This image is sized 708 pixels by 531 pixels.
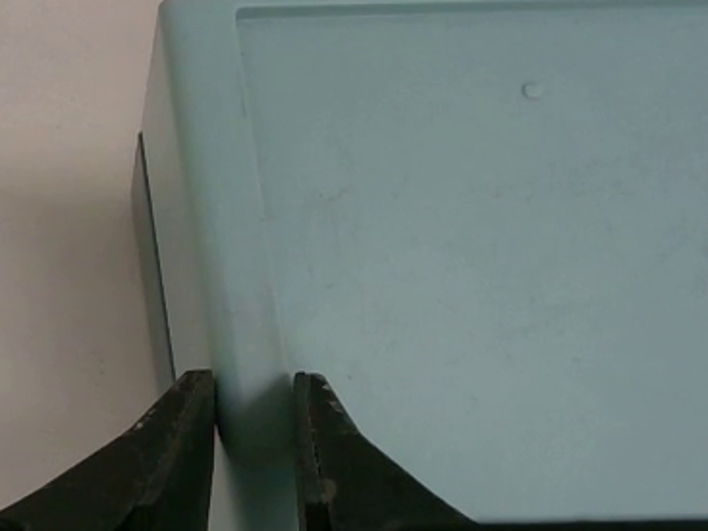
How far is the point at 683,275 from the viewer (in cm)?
20.1

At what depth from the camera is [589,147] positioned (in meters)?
0.199

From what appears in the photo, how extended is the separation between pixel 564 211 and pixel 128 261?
18.2cm

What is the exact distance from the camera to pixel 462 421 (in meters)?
0.172

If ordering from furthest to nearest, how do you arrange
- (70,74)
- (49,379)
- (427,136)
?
(70,74) → (49,379) → (427,136)

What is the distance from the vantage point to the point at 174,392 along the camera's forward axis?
0.411ft

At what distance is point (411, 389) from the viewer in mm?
171

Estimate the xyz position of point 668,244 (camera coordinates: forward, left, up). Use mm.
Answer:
(201, -81, 5)

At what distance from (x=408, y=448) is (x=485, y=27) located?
10.4 centimetres

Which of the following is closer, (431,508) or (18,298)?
(431,508)

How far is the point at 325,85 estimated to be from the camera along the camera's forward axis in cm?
17.9

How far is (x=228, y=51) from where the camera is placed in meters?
0.170

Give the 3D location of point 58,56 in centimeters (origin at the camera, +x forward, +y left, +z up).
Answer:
(31.0, 12.3, 8.7)

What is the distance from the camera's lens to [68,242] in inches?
11.72

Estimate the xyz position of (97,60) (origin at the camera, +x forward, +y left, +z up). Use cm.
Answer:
(31.5, 10.8, 8.6)

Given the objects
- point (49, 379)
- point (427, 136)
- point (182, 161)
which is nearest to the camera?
point (182, 161)

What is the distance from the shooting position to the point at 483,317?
181 millimetres

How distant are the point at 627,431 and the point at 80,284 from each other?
0.691ft

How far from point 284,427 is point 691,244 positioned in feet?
0.394

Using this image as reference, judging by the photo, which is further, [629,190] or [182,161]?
[629,190]

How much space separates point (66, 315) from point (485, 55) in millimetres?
192

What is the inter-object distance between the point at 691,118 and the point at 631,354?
0.216 ft
